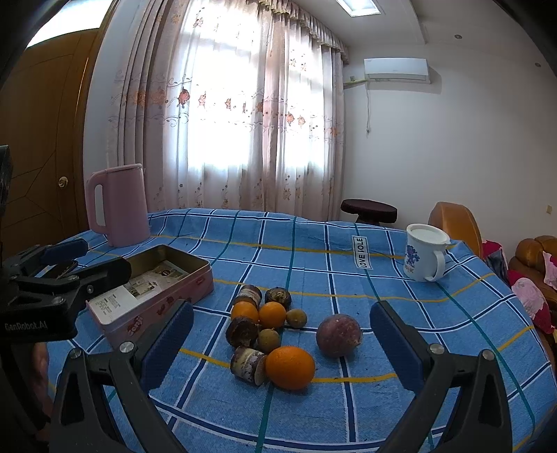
How far is the tall pink kettle at pixel (120,206) from where the picture was taken in cm? Just the number.
Answer: 43.8
How far is the surface at (447,159) from where the picture was taken in cm? Just the number.
Answer: 168.7
How far is the open pink rectangular tin at pixel (164,293) from where the picture was taken in cm? Just the number.
Answer: 24.0
How far is the dull purple round fruit at pixel (338,335) from where the picture was taken in cm? Just the number.
Answer: 20.1
How far is the surface at (434,137) from where the picture was taken in cm? Just the number.
Answer: 171.1
How far is the surface at (347,163) from where the picture was taken in cm? Just the number.
Answer: 249.5
